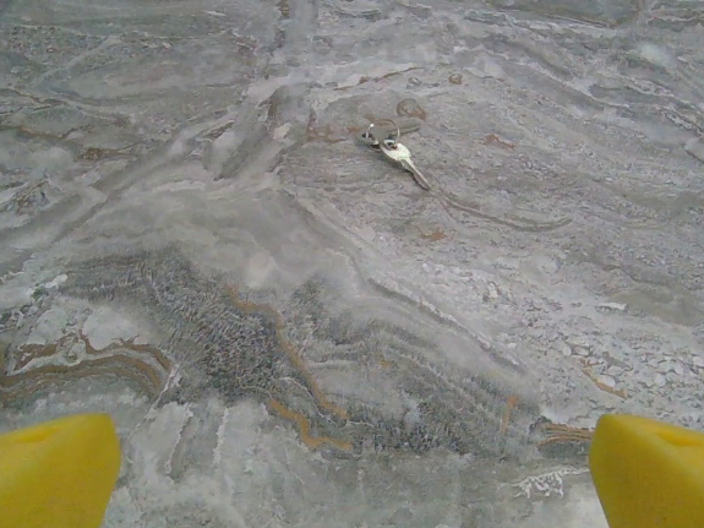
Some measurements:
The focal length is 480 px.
range the surface at [247, 103] to the key seen at [400, 156] (m) = 0.080
range the surface at [34, 157] to the surface at [519, 232] (m) = 0.208
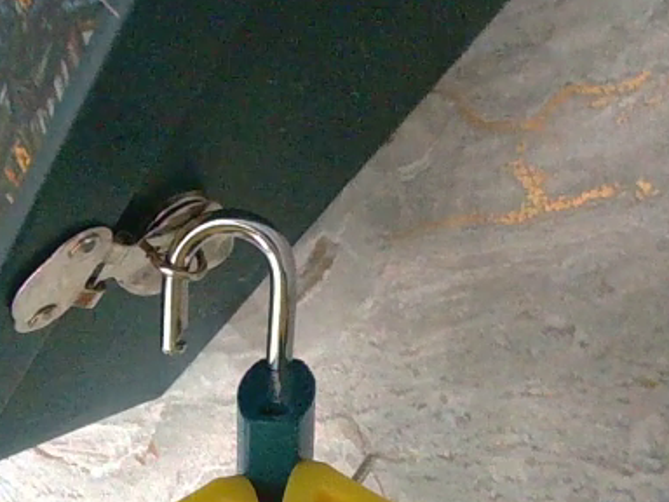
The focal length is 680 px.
range the surface at [507, 6] to the hasp seen at [70, 279] (m) = 0.083
range the surface at [641, 201] to the surface at [406, 128] (m) = 0.042
